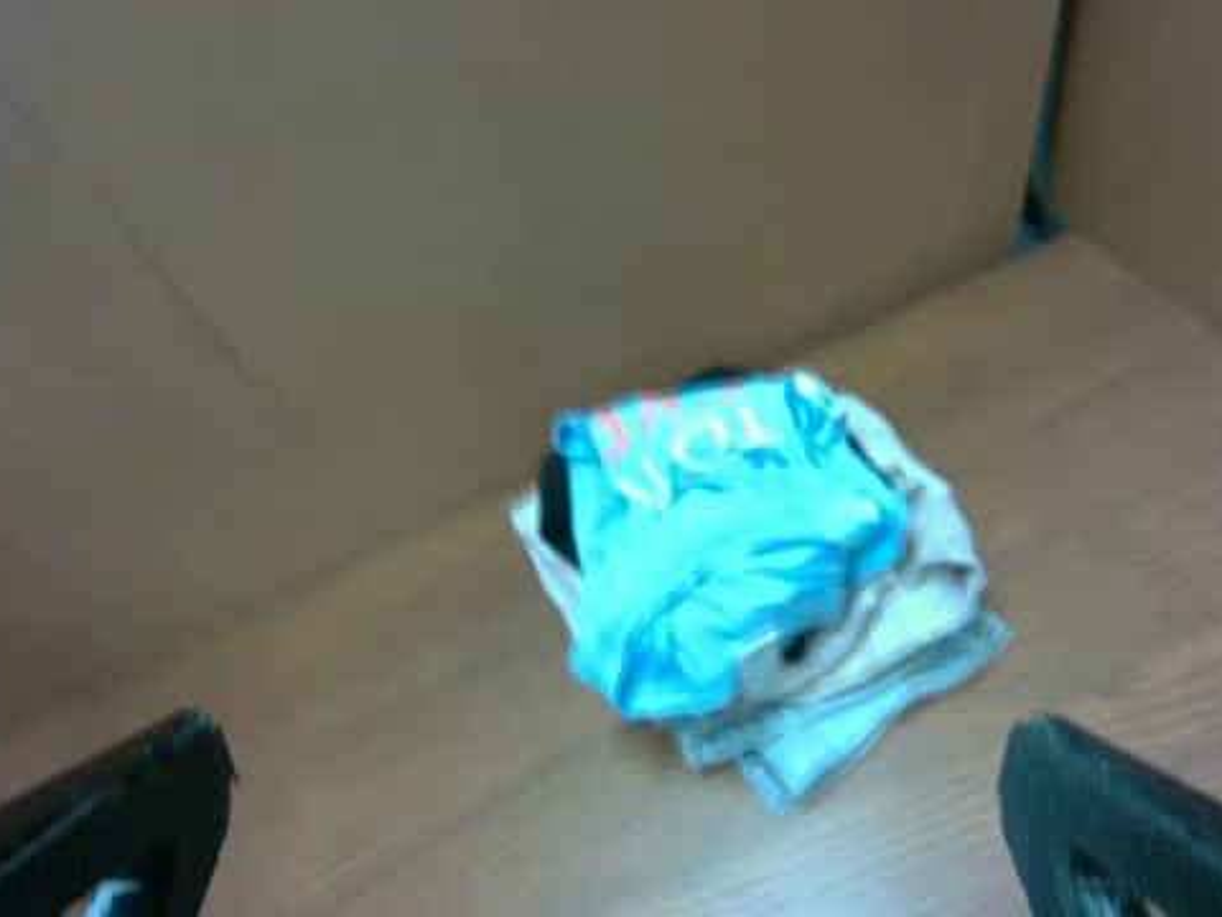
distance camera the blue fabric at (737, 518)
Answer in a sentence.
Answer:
From the lens, the blue fabric at (737, 518) is about 49.5 centimetres away.
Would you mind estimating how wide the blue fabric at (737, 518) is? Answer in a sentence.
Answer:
The true width of the blue fabric at (737, 518) is 20.2 centimetres.
